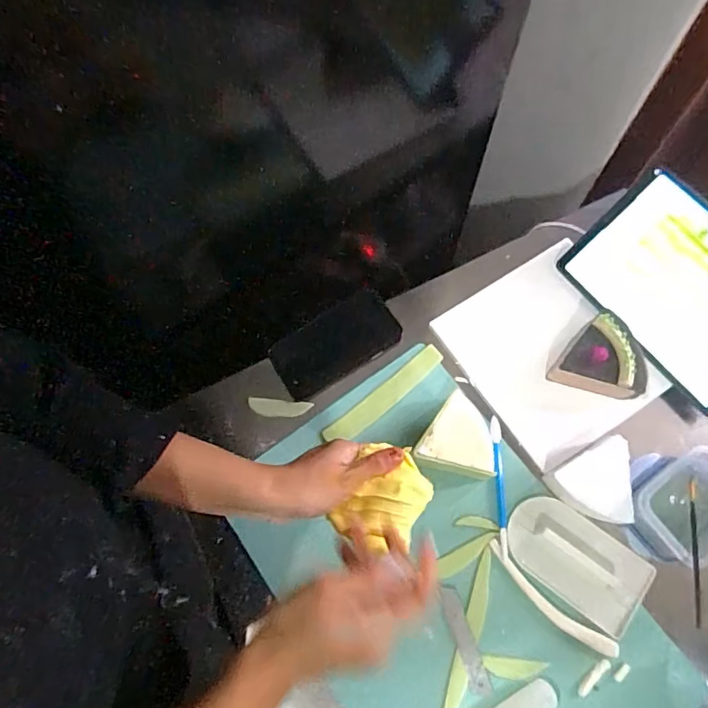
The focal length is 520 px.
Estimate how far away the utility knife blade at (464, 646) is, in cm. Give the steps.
Opposite edges: (443, 584), (483, 695)
Physical size across the line of sight ≈ 11.7 cm
Size in pixels = sqrt((483 - 443)^2 + (695 - 584)^2) = 118 px
Depth = focal length * physical size / size in pixels = 520 * 11.7 / 118 = 51.6 cm
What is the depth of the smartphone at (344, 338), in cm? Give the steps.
Opposite edges: (281, 379), (389, 309)
Physical size across the line of sight ≈ 15.6 cm
Size in pixels = sqrt((389 - 281)^2 + (379 - 309)^2) = 129 px
Depth = focal length * physical size / size in pixels = 520 * 15.6 / 129 = 62.9 cm
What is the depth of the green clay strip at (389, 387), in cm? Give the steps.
Opposite edges: (327, 441), (438, 351)
Physical size across the line of sight ≈ 16.5 cm
Size in pixels = sqrt((438 - 327)^2 + (441 - 351)^2) = 143 px
Depth = focal length * physical size / size in pixels = 520 * 16.5 / 143 = 60.0 cm
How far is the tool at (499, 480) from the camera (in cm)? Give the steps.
Opposite edges: (493, 416), (506, 561)
Physical size across the line of sight ≈ 15.6 cm
Size in pixels = sqrt((506 - 493)^2 + (561 - 416)^2) = 146 px
Depth = focal length * physical size / size in pixels = 520 * 15.6 / 146 = 55.6 cm
